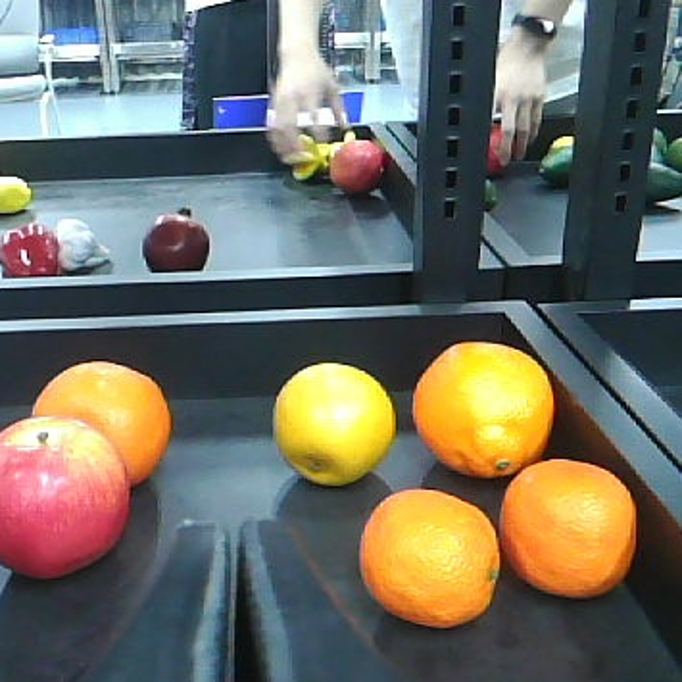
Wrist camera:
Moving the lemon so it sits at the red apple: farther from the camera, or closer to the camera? farther
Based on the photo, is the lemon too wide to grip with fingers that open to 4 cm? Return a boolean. true
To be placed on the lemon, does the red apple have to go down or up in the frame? down
